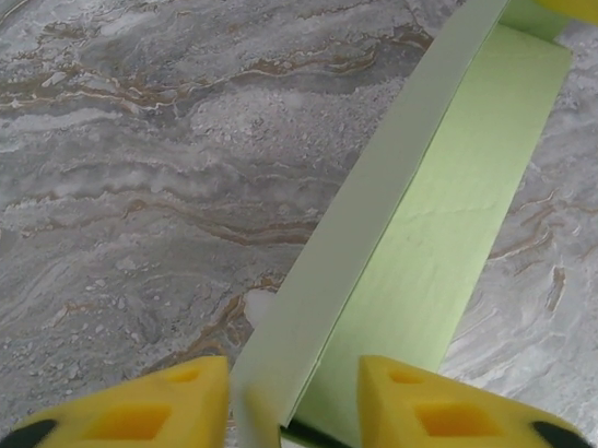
checking depth order, the box at x=445, y=207 or the point at x=192, y=32 nearer the camera? That's the box at x=445, y=207.
Let me know the depth of the point at x=213, y=226. Give it in mm. Somewhere near 234 millimetres.
Quick one: depth of the point at x=71, y=89? Give it in mm. I'd say 271 millimetres.
Can you tell how far the point at x=100, y=379 is from the camera? Give it in mm. Somewhere near 205 millimetres.
How far away does the point at x=340, y=15 sit from the point where this was shot? Give it in mm. 291 millimetres, roughly.
what depth is the point at x=172, y=89 at
Give it in mm. Somewhere near 269 millimetres.
